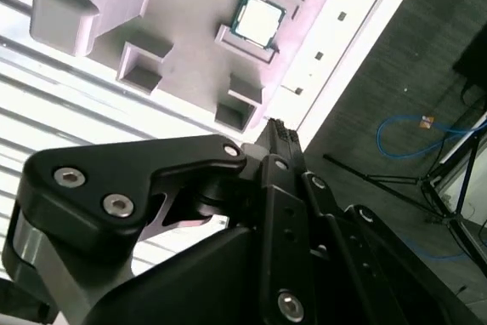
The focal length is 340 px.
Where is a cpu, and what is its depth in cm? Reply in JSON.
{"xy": [259, 19], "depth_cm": 28.9}
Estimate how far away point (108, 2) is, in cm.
21.5
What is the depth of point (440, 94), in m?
1.230
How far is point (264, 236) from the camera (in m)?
0.081
